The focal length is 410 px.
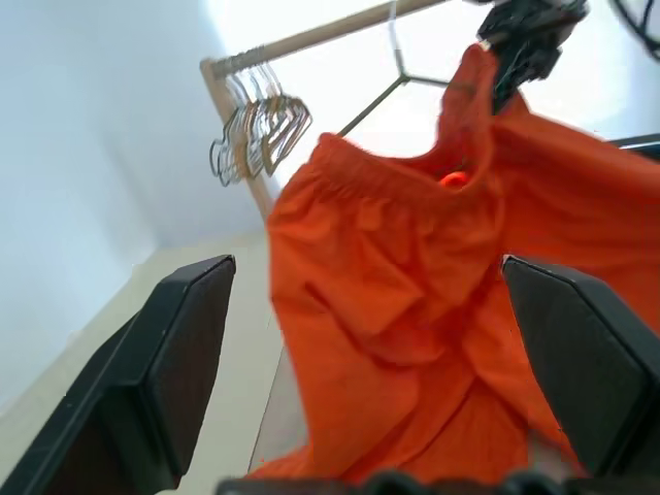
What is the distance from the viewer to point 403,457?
0.934ft

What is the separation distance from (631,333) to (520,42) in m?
0.318

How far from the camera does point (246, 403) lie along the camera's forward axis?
1.353 ft

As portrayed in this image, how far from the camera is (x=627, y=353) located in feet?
0.210

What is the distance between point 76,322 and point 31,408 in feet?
0.472

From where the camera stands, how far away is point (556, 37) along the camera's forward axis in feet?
1.012

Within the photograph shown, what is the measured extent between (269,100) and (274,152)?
112 millimetres

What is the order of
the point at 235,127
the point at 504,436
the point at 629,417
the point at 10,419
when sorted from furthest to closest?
the point at 235,127, the point at 10,419, the point at 504,436, the point at 629,417

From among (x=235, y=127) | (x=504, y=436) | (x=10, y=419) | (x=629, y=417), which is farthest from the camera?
(x=235, y=127)

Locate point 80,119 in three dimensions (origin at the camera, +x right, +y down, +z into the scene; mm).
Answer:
(-455, -239, 731)

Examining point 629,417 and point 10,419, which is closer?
point 629,417

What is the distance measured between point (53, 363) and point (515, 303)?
2.177ft

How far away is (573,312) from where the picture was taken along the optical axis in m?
0.076

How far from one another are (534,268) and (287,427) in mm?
329

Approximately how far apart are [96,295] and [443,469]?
618 mm

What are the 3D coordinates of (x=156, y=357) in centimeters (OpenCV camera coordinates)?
(-2.7, 1.7, 6.3)

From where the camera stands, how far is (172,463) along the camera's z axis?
0.228 feet

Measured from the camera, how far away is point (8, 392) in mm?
506

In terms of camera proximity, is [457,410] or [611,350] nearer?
[611,350]

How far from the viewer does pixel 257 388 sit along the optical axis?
0.427m

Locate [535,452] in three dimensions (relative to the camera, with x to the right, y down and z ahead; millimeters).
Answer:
(142, 141, 277)

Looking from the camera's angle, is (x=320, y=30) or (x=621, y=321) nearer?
(x=621, y=321)

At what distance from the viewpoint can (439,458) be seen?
11.20 inches
